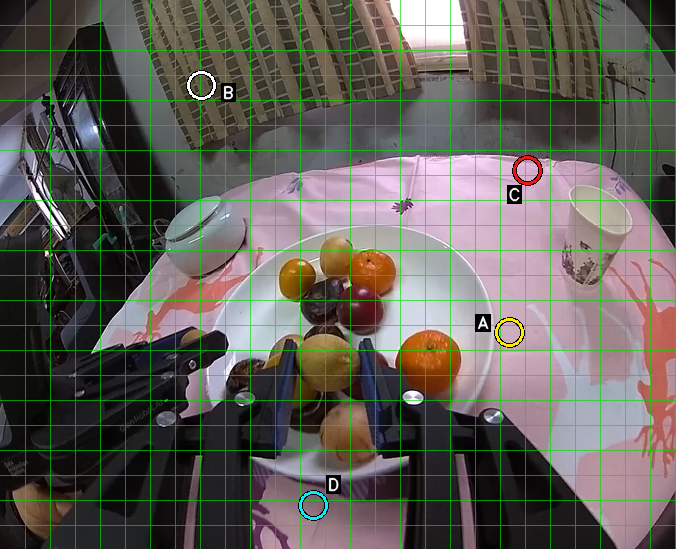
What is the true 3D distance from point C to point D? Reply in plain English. distance from point C to point D is roughly 49.3 cm
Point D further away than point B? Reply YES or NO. NO.
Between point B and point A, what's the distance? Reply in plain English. In the real scene, point B and point A are separated by 107.1 cm, point to point.
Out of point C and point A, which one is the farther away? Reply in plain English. Between point C and point A, the more distant from the lens is point C.
